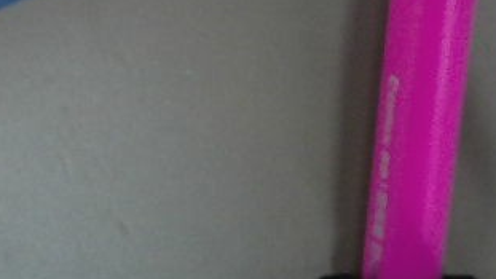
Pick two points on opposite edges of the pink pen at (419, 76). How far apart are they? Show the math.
Real span: about 1.5 cm
Edges: (383, 72), (464, 82)
Span in pixels = sqrt((464 - 383)^2 + (82 - 72)^2) = 82 px
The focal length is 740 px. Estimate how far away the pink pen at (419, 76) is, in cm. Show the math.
Depth = focal length * real span / span in pixels = 740 * 1.5 / 82 = 13.5 cm
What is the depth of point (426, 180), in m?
0.14
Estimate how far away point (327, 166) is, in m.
0.15
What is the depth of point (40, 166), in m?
0.15
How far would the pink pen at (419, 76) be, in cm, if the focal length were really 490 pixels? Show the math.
Depth = focal length * real span / span in pixels = 490 * 1.5 / 82 = 9.0 cm
